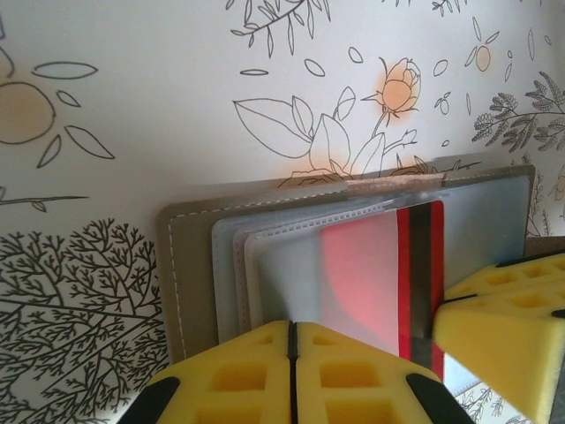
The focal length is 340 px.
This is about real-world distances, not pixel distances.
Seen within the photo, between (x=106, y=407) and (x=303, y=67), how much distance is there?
10.3 centimetres

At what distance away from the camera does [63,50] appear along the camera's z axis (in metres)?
0.068

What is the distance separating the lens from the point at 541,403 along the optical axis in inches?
3.90

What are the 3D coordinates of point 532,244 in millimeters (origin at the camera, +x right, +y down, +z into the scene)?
(120, 15, 165)

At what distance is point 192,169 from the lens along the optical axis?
85 mm

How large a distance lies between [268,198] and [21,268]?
0.059m

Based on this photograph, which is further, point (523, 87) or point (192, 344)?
point (523, 87)

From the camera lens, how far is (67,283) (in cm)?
7.6

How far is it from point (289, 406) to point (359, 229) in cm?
5.9

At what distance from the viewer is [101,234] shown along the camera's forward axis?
0.078m

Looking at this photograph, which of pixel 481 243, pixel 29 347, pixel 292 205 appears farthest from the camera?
pixel 481 243

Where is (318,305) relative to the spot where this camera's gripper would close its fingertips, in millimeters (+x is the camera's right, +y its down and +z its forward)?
(8, -7, 6)

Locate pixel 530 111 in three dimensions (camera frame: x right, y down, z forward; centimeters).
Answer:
(11.3, -4.6, 15.7)

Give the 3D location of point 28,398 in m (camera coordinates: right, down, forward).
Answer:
(-0.057, 0.042, 0.076)

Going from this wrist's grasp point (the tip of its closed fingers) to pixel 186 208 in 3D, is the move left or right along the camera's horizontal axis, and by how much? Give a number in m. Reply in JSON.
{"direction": "left", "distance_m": 0.027}

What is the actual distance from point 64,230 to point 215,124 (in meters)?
0.042

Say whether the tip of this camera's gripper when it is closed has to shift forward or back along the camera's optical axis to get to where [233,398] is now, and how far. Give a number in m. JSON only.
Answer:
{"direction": "back", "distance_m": 0.037}

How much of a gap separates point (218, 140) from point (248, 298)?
4.2cm

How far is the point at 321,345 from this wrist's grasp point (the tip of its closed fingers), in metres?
0.020

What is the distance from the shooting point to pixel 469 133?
13.7cm

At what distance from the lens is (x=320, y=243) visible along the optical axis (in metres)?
0.097

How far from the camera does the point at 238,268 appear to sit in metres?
0.090

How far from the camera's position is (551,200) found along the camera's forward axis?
18.2 cm

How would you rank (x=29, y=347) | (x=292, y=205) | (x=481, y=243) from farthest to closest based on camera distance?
(x=481, y=243) > (x=292, y=205) > (x=29, y=347)

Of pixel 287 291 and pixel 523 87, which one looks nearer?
pixel 287 291

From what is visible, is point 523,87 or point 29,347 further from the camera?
point 523,87

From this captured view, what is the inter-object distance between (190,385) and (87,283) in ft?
0.119
